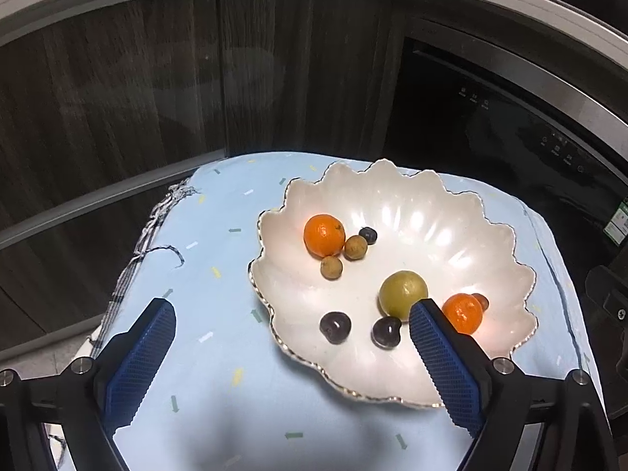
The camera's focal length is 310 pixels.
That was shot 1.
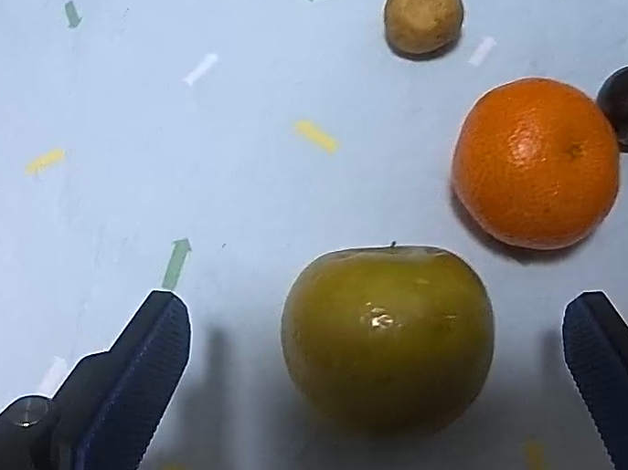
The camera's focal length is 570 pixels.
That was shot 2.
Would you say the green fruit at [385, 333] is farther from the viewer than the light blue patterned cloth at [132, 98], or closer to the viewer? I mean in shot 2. Closer
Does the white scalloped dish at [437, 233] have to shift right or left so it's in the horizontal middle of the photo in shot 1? Left
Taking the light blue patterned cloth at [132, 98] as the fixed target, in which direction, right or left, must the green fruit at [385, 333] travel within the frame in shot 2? Left
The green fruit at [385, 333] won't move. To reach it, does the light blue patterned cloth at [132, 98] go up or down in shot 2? Down
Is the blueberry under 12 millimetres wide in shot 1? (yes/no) No
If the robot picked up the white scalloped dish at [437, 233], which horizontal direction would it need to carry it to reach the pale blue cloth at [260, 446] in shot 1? Left
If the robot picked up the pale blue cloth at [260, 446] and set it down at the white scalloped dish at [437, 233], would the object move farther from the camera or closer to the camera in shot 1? Farther
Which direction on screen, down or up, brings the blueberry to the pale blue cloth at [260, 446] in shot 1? Down
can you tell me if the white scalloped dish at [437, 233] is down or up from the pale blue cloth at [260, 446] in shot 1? Up
